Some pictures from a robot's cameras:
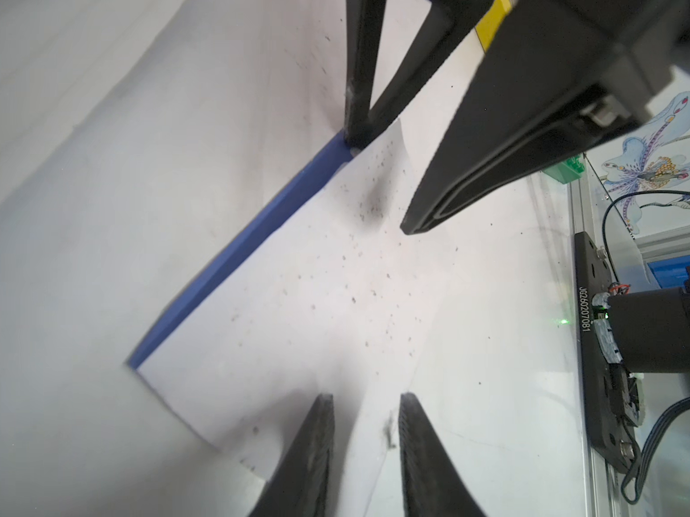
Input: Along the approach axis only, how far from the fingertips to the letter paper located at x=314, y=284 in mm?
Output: The letter paper located at x=314, y=284: 30 mm.
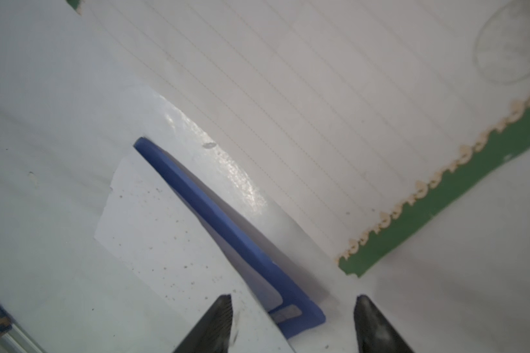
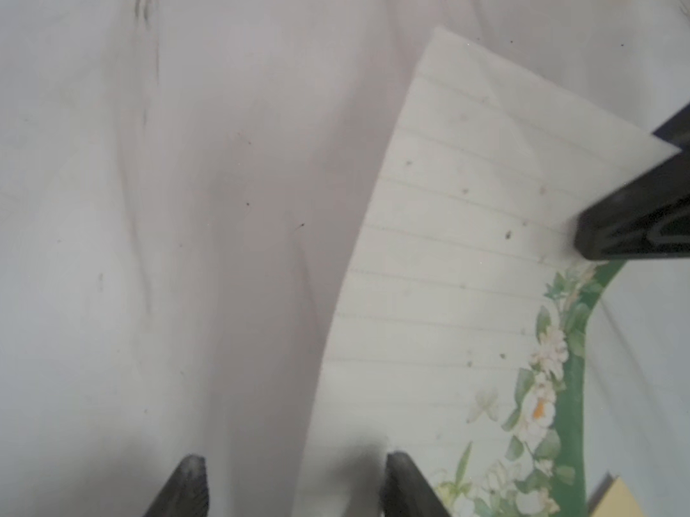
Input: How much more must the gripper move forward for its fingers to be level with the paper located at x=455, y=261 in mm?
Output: I'd say 24 mm.
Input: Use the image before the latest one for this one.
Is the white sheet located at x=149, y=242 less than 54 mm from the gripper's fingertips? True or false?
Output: False
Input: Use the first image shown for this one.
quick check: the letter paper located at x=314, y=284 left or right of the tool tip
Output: Left, I think.
